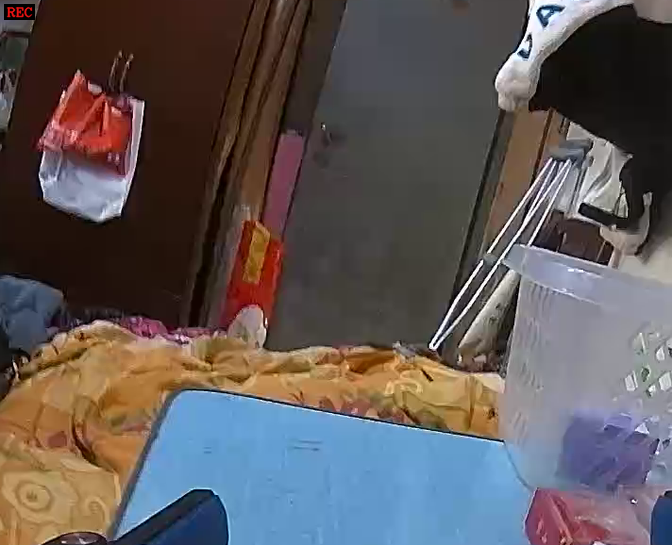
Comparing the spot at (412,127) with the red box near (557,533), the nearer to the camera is the red box near (557,533).
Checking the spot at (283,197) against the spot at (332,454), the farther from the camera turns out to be the spot at (283,197).
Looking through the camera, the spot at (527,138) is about 272 centimetres away.
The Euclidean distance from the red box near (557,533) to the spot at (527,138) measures 261 centimetres.
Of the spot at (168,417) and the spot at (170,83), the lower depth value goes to the spot at (168,417).
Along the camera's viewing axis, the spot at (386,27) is 267 centimetres out.
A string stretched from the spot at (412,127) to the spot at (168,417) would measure 251 centimetres.
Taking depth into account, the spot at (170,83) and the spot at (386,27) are 90 centimetres apart.
